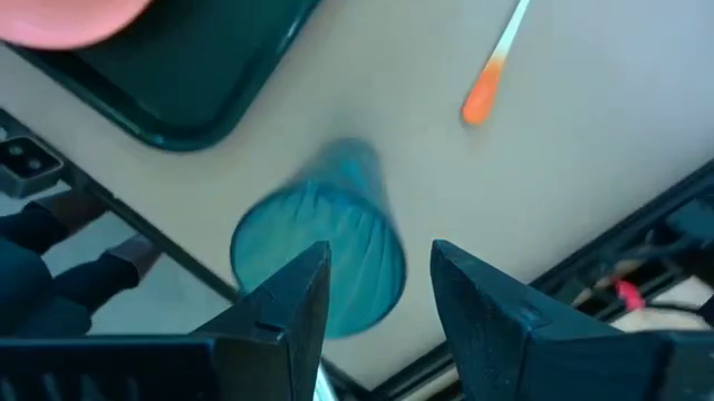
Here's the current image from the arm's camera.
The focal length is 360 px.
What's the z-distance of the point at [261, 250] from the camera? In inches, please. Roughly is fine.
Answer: 7
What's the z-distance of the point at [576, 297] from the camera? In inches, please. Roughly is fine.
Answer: 13
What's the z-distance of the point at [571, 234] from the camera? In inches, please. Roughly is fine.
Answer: 13
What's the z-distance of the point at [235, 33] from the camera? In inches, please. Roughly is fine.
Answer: 12
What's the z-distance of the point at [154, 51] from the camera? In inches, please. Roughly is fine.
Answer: 13
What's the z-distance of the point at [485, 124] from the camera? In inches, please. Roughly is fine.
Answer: 13
